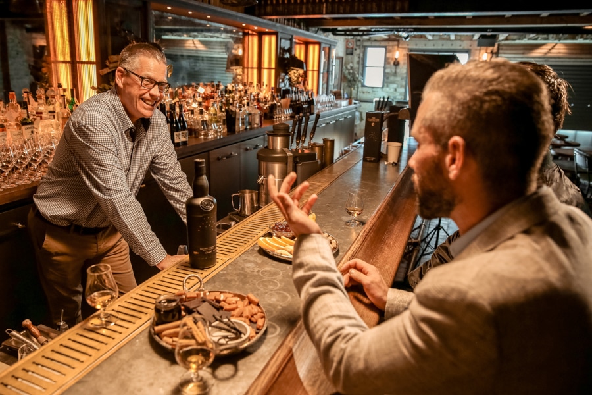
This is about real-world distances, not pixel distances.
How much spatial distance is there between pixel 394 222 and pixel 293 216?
1.34 m

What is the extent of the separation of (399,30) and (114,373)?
906 cm

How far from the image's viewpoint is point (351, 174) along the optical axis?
3363 millimetres

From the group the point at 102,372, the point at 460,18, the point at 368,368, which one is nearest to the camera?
the point at 368,368

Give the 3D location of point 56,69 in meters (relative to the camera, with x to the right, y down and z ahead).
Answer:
(-2.13, -1.14, 3.89)

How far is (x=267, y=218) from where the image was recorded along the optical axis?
224 cm

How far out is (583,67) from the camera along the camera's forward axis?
11891 mm

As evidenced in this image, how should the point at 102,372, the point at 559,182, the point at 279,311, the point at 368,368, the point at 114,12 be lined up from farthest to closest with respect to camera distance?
the point at 114,12, the point at 559,182, the point at 279,311, the point at 102,372, the point at 368,368

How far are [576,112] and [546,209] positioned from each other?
539 inches

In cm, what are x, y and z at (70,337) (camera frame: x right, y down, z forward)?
(-63, 39, 121)

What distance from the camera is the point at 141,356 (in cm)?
112

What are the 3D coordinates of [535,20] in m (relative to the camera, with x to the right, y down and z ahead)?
(3.95, -2.92, 7.23)

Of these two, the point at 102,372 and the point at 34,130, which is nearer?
the point at 102,372

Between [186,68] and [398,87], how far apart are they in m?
9.56

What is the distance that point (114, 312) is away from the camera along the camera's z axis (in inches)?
52.4

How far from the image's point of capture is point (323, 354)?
38.8 inches

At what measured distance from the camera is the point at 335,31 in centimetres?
1063

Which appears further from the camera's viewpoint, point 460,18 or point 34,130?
point 460,18

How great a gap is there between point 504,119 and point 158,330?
3.20ft

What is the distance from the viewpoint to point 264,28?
6496 millimetres

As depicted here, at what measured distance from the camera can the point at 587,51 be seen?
461 inches

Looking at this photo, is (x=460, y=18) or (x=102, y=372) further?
(x=460, y=18)

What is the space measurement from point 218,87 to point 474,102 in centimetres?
478
